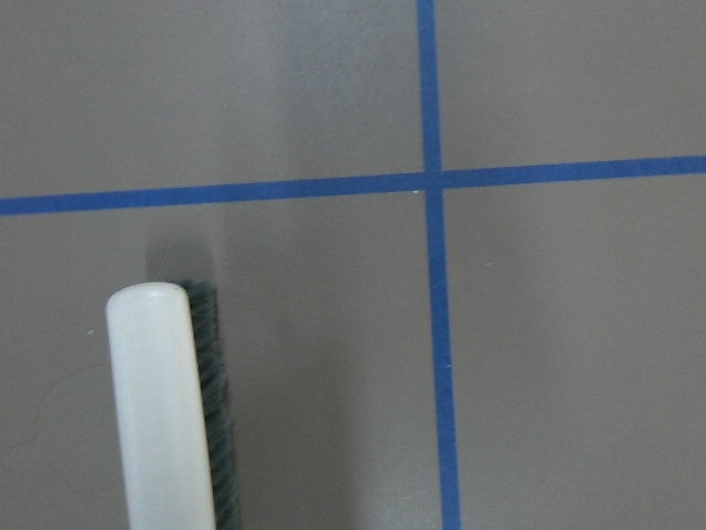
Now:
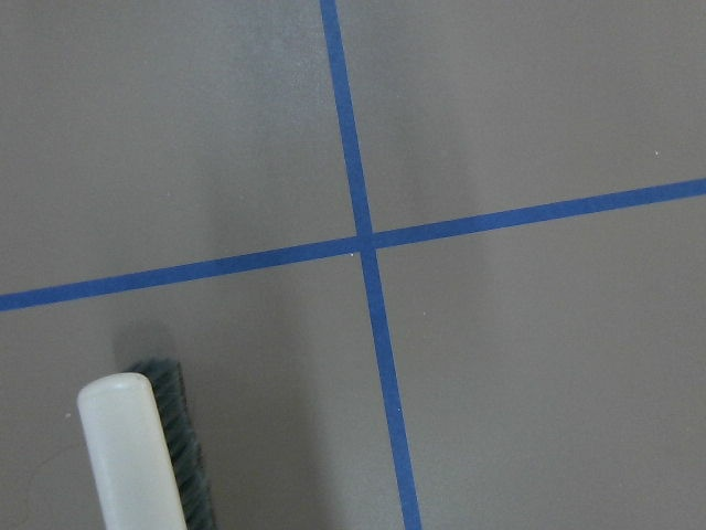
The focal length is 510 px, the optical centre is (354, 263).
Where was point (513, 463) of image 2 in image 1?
[570, 440]
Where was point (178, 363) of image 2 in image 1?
[214, 288]
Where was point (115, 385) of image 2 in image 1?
[149, 294]
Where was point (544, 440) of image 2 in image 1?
[607, 418]
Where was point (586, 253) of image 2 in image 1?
[676, 218]
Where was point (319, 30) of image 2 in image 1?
out of view
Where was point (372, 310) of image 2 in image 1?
[431, 255]
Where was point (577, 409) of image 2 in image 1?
[648, 389]
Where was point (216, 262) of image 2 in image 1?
[268, 184]
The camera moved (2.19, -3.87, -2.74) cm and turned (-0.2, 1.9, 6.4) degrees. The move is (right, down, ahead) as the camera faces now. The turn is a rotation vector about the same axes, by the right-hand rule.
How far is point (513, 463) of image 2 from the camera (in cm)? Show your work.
Same point in image 1: (570, 440)
Lens distortion: small
Without the rotation = (570, 440) rotated by (0.2, -1.9, -6.4) degrees = (568, 412)
Parallax in x = 568 - 513 = 55 px
Pixels from centre = 568 - 354 = 214 px
Depth = (focal length * move right - pixels from centre * move ahead) / parallax = (510 * 2.19 - 214 * (-2.74)) / 55 = (1116.9 - (-586.36)) / 55 = 1703.26 / 55 = 31.0 cm
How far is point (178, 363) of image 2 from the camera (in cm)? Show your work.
Same point in image 1: (214, 288)
Lens distortion: small
Without the rotation = (214, 288) rotated by (0.2, -1.9, -6.4) degrees = (199, 303)
Parallax in y = 303 - 363 = -60 px
Pixels from centre = 303 - 263 = 40 px
Depth = (focal length * move down - pixels from centre * move ahead) / parallax = (510 * (-3.87) - 40 * (-2.74)) / (-60) = (-1973.7 - (-109.6)) / (-60) = -1864.1 / (-60) = 31.1 cm
